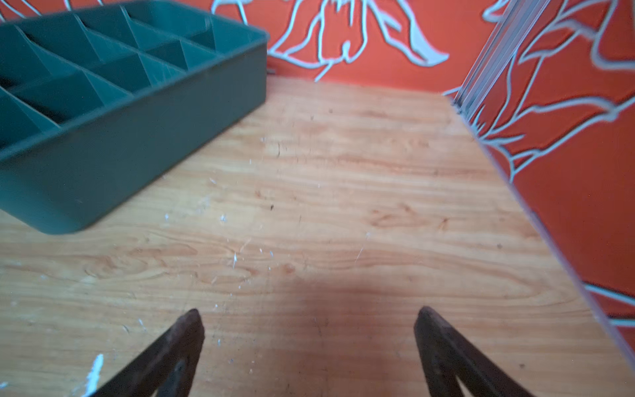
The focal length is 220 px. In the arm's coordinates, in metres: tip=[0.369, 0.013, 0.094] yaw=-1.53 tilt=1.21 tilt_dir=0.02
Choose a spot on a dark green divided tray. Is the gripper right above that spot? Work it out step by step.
Dark green divided tray: at (137, 137)
Where the gripper would land: (300, 354)
Offset right in the picture ≈ -0.147 m
Offset up in the picture ≈ 0.140 m
Picture right, in the arm's axes = (cos(yaw), sin(yaw)) = (cos(-1.53), sin(-1.53)) = (0.041, -0.999)
Picture up, in the arm's axes = (-sin(yaw), cos(yaw)) = (0.999, 0.041)
Move = offset right * picture right + offset up * picture up = -0.147 * (0.041, -0.999) + 0.140 * (0.999, 0.041) = (0.134, 0.153) m
Target = tip + move = (0.369, 0.013) + (0.134, 0.153) = (0.503, 0.166) m
Length of the move = sqrt(0.134^2 + 0.153^2) = 0.203 m
Lined up (within 0.02 m)? 0.203 >= 0.02, so no
